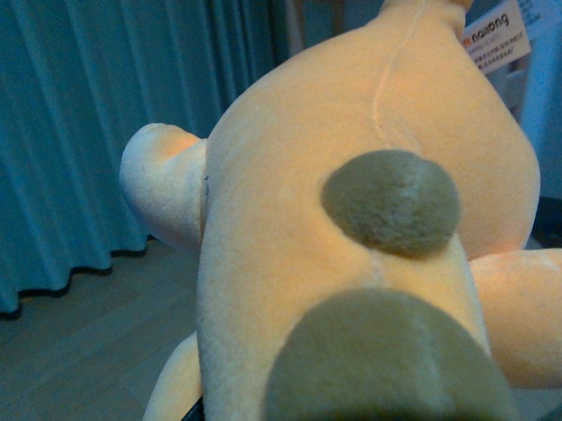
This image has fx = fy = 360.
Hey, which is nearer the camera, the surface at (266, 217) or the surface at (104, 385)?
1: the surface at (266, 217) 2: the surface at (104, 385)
1
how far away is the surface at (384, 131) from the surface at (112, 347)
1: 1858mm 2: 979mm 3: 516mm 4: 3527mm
2
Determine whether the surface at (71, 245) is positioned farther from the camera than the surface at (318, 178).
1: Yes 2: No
1
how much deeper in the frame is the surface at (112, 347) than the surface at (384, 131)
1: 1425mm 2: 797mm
2
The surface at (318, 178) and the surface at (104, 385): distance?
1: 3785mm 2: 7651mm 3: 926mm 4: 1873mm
3
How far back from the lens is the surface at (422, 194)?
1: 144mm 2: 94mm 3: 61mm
3
